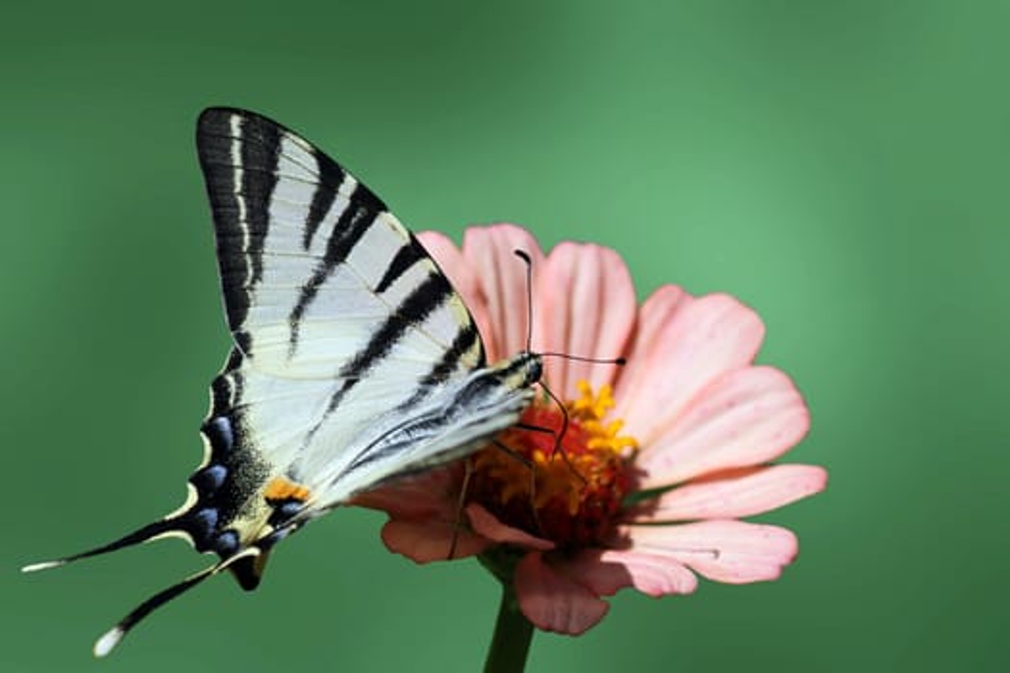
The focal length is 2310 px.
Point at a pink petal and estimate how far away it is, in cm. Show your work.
Pixel: (733, 495)
Edges: (630, 514), (826, 475)
Apparent size = √((826 - 630)² + (514 - 475)²) = 200 px
Physical size ≈ 2.2 cm
Depth = focal length · physical size / apparent size = 2310 · 2.2 / 200 = 25.4 cm
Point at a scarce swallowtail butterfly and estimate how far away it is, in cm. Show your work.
Pixel: (318, 354)
Edges: (249, 589), (349, 174)
Apparent size = √((349 - 249)² + (589 - 174)²) = 427 px
Physical size ≈ 4.5 cm
Depth = focal length · physical size / apparent size = 2310 · 4.5 / 427 = 24.3 cm
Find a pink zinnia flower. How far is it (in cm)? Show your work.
Pixel: (614, 441)
Edges: (422, 237), (787, 564)
Apparent size = √((787 - 422)² + (564 - 237)²) = 490 px
Physical size ≈ 5.6 cm
Depth = focal length · physical size / apparent size = 2310 · 5.6 / 490 = 26.4 cm
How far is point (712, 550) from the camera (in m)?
0.243
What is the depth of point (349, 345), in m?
0.247
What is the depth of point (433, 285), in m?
0.246
